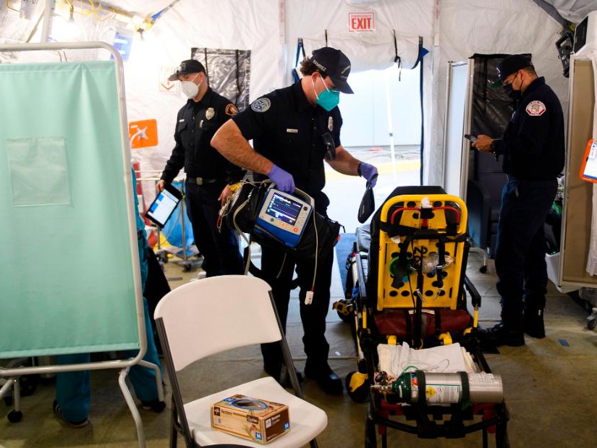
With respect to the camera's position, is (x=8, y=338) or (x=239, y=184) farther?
(x=239, y=184)

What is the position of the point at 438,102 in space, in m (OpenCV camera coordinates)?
(1.45, -1.26, 5.64)

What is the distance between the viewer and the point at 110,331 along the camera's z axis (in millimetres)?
2177

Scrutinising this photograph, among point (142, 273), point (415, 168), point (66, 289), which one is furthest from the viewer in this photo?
point (415, 168)

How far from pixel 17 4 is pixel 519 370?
12.4ft

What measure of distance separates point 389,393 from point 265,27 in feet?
14.3

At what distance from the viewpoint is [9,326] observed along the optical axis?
217 cm

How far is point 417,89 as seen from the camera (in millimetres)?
5900

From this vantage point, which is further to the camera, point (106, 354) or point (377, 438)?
point (106, 354)

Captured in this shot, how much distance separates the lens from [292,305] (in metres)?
4.14

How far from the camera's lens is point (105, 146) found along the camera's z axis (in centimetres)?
201

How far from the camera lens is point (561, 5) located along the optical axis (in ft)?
17.3

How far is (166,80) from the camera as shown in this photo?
554 cm

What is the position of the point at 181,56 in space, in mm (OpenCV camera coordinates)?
(-1148, -1654, 5528)

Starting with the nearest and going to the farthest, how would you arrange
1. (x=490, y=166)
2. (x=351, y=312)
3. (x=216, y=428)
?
(x=216, y=428)
(x=351, y=312)
(x=490, y=166)

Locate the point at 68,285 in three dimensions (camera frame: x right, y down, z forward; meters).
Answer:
(-0.86, 0.23, 2.13)

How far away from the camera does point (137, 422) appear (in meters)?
2.06

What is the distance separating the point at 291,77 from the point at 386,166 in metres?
7.74

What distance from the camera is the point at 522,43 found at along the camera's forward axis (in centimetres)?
549

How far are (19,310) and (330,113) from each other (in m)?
1.65

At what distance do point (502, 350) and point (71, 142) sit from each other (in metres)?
2.57

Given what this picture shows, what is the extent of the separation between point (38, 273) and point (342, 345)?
1884 millimetres

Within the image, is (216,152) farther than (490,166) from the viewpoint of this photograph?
No
